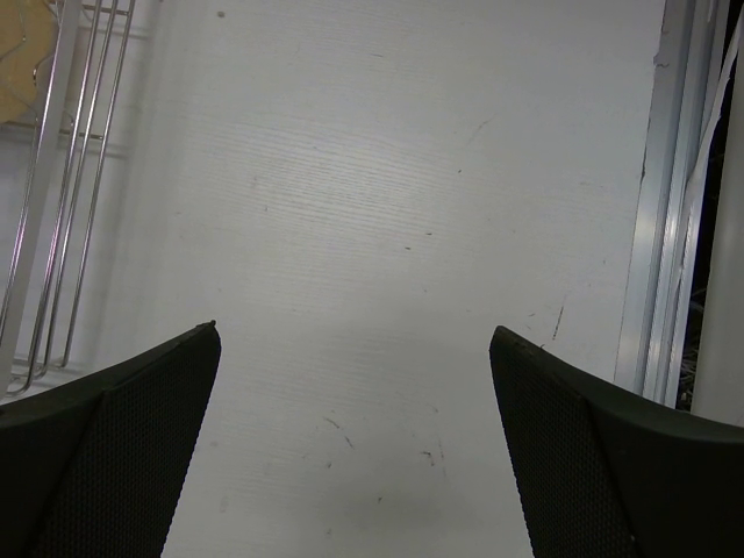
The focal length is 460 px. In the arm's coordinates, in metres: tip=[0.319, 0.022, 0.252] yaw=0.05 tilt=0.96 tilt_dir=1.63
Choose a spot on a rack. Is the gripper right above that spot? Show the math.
Rack: pixel (65, 127)
Spot straight below the gripper: (369, 325)
Error right in the image ≈ -0.270 m
Error up in the image ≈ 0.173 m
Image right, in the arm's axes = (cos(yaw), sin(yaw)) = (cos(0.05), sin(0.05)) = (0.999, 0.050)
Image up, in the arm's axes = (-sin(yaw), cos(yaw)) = (-0.050, 0.999)
Move = error right × image right + error up × image up = -0.270 × (0.999, 0.050) + 0.173 × (-0.050, 0.999) = (-0.278, 0.159) m
New position = tip + move = (0.319, 0.022) + (-0.278, 0.159) = (0.041, 0.181) m
Length of the move = √((-0.278)² + 0.159²) = 0.320 m
Lined up (within 0.02 m)? 0.320 ≥ 0.02, so no
